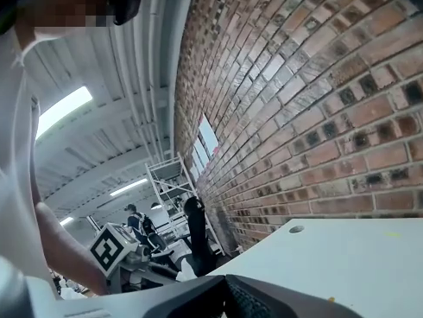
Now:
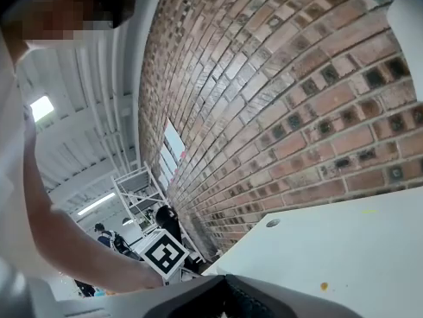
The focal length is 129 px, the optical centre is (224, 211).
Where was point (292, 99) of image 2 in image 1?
[328, 107]
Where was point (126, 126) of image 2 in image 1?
[162, 117]
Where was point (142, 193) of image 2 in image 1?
[173, 181]
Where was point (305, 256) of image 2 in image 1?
[319, 268]
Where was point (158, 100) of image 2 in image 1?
[194, 95]
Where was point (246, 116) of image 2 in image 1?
[281, 119]
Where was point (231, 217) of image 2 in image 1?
[256, 216]
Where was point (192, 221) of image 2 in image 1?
[217, 214]
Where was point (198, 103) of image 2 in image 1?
[234, 101]
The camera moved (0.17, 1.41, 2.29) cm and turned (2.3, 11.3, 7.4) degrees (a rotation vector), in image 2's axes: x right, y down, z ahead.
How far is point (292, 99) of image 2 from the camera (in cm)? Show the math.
Same point in image 1: (328, 107)
Lens distortion: too large to triangulate
Estimated depth ≈ 29.2 cm
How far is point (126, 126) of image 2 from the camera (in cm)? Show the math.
Same point in image 1: (162, 117)
Lens distortion: too large to triangulate
Estimated depth ≈ 173.5 cm
